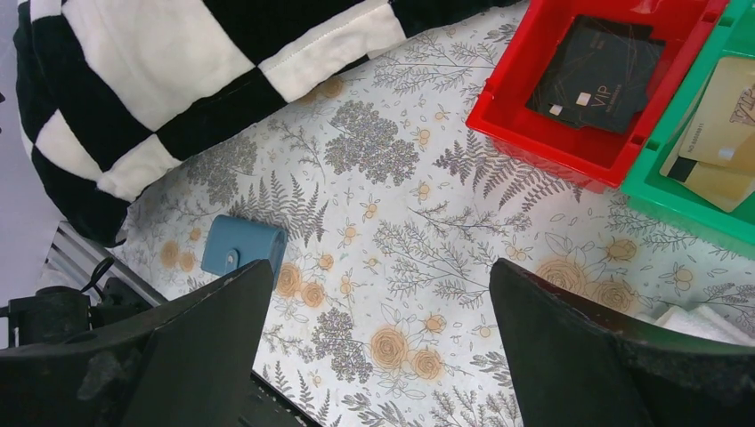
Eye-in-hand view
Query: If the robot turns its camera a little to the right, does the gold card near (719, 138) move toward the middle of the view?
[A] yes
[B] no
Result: A
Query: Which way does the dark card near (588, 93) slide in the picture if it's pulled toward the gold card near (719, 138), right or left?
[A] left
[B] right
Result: B
